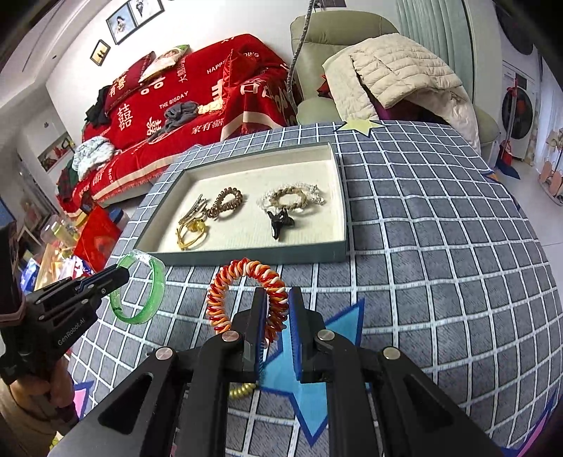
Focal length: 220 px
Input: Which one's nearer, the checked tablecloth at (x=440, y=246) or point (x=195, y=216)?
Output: Closer: the checked tablecloth at (x=440, y=246)
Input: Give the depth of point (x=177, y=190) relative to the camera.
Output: Its depth is about 38.0cm.
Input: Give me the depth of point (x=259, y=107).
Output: Roughly 84.7cm.
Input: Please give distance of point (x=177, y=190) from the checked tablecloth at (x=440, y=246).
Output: Best guess: 43.1cm.
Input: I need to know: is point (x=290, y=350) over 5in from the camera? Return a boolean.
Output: true
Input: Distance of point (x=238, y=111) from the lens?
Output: It's 86.9cm away.
